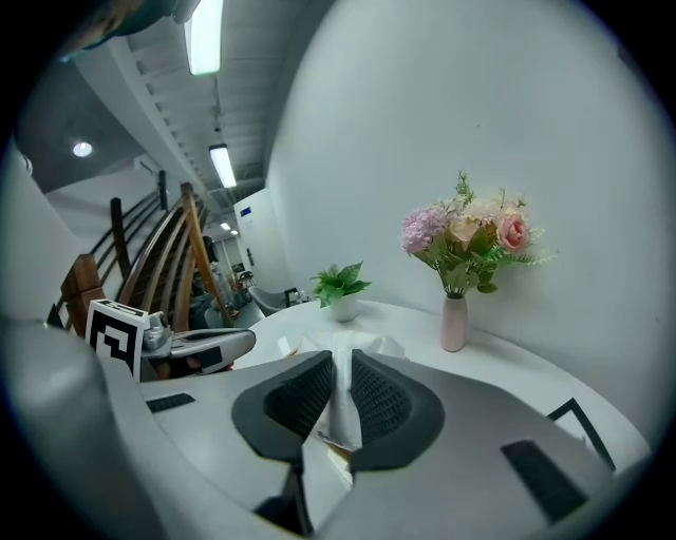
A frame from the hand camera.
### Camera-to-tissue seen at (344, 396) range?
0.097 metres

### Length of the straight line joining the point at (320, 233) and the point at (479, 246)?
0.881 metres

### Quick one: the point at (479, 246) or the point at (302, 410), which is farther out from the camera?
The point at (479, 246)

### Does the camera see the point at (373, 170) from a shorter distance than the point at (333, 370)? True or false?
False

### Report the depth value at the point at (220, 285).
2.488 metres

